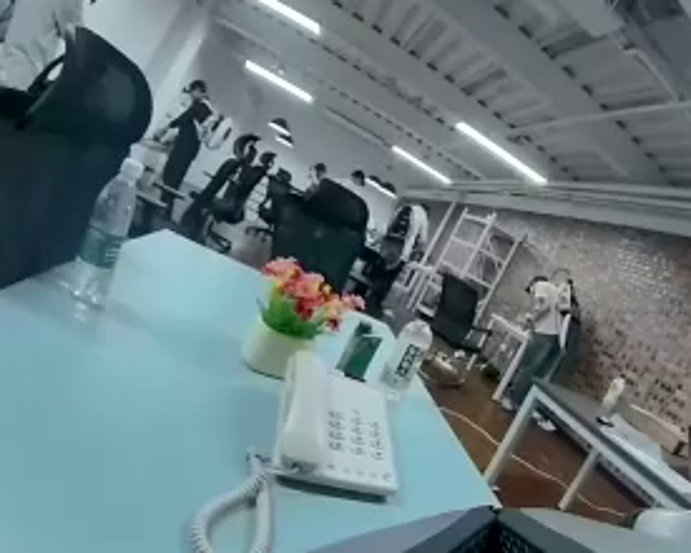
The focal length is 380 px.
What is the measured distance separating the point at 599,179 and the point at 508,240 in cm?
147.6

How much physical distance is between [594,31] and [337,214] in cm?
173.2

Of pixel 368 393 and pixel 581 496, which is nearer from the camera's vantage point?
pixel 368 393

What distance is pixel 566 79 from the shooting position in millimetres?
2618

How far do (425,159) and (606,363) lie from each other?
3812mm

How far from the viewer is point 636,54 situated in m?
1.557

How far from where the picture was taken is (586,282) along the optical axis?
346.3 cm

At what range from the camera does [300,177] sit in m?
5.502

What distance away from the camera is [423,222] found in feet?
15.343

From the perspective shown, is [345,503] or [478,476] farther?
[478,476]

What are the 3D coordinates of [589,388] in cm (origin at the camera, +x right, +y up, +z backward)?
(223.1, -106.4, -295.1)

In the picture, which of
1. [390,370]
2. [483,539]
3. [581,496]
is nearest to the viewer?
[483,539]

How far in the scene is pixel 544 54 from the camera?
2.570 m

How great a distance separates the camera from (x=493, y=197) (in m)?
5.121

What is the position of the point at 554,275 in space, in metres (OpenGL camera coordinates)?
(2.404, 0.057, -4.005)

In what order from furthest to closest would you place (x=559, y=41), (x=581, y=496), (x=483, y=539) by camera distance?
(x=559, y=41), (x=581, y=496), (x=483, y=539)

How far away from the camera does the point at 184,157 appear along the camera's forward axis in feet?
13.417

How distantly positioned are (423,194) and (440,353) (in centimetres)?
261.3

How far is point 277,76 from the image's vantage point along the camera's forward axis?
5143 millimetres

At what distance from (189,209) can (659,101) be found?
10.955ft

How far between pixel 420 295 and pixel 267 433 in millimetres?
4973

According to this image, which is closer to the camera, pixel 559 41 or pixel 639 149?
pixel 559 41

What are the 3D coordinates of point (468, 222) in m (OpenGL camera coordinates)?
(1.712, 0.810, -5.288)
